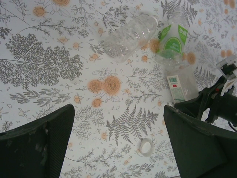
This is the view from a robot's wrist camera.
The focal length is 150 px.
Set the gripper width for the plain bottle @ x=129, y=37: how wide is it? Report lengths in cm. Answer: The true width of the plain bottle @ x=129, y=37 is 7.1 centimetres.
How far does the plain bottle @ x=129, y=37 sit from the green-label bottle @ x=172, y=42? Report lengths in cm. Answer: The vector from the green-label bottle @ x=172, y=42 to the plain bottle @ x=129, y=37 has a length of 10.9 centimetres.
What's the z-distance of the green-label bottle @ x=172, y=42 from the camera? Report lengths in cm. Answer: The camera is separated from the green-label bottle @ x=172, y=42 by 36.3 centimetres.
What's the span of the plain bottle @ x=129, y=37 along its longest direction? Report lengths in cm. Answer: Tip to tip, the plain bottle @ x=129, y=37 measures about 14.9 centimetres.
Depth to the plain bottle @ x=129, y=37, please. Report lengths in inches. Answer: In camera coordinates, the plain bottle @ x=129, y=37 has a depth of 14.2 inches.
